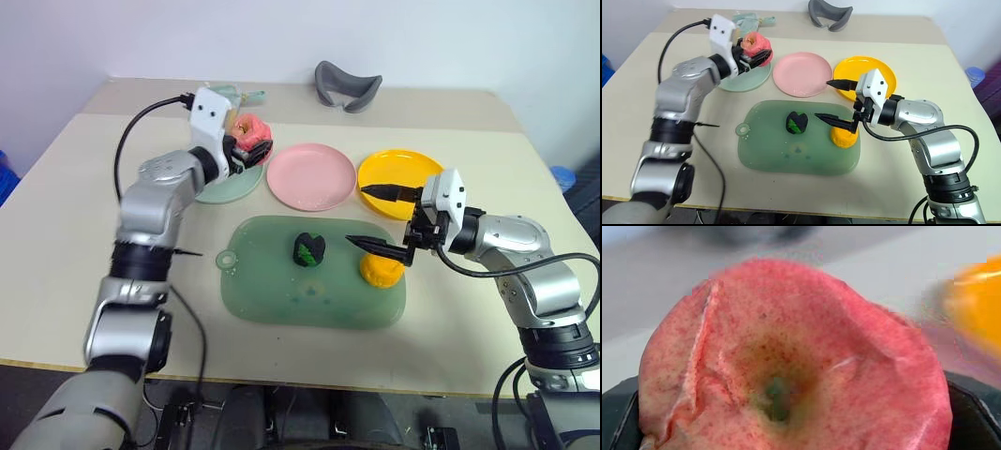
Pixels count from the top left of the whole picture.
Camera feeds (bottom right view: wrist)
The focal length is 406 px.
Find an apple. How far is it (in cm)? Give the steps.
Location: (794, 425)
Endpoints: (640, 424), (950, 424)
Apparent size = 950 - 640 = 310 px
Actual size ≈ 5.2 cm
Depth = focal length × actual size / apparent size = 406 × 5.2 / 310 = 6.8 cm
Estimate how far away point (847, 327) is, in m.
0.07
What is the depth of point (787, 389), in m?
0.08
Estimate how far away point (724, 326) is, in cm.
7.6
